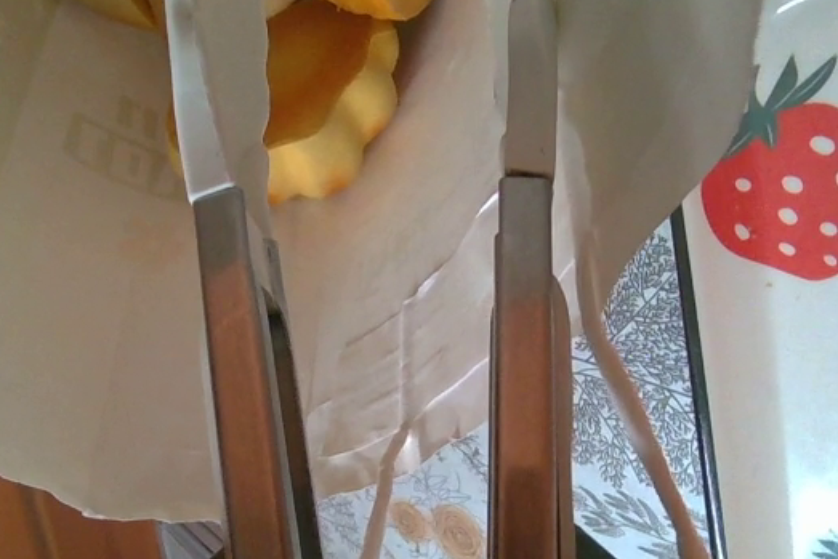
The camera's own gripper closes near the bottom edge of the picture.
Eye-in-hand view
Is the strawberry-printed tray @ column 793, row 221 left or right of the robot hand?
right

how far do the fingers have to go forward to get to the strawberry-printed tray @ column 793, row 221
113 millimetres

